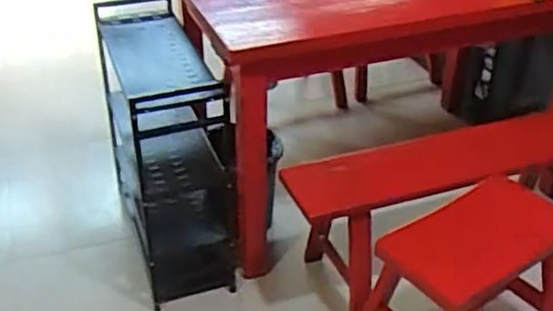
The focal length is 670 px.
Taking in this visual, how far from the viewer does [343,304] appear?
5.994 feet

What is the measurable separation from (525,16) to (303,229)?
32.67 inches

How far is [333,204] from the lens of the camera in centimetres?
156.4

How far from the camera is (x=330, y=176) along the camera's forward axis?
5.391ft

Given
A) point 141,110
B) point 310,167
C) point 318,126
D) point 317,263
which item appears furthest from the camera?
point 318,126

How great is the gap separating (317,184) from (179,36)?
0.57 metres

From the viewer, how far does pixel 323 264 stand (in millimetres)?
1875

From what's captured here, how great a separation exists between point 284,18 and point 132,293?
2.777ft

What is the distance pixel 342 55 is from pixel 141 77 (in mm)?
502

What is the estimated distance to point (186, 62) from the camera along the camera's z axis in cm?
166.7

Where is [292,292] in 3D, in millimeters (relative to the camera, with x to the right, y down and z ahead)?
(42, 365, 1808)

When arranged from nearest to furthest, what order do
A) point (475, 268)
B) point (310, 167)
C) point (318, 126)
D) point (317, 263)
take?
point (475, 268) < point (310, 167) < point (317, 263) < point (318, 126)

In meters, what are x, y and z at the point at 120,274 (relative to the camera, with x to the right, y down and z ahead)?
(-0.441, 0.339, 1.906)

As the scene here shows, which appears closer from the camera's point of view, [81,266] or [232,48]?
[232,48]

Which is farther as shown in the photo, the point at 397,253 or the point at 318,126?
the point at 318,126

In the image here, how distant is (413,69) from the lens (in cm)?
277.7

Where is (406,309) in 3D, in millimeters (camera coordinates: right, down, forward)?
(299, 354, 1563)

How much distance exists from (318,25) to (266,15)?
171mm

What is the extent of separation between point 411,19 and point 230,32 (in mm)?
438

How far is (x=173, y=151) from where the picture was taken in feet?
5.71

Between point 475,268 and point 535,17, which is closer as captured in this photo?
point 475,268

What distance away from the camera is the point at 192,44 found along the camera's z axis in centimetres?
178.3

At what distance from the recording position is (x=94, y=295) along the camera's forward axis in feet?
6.03
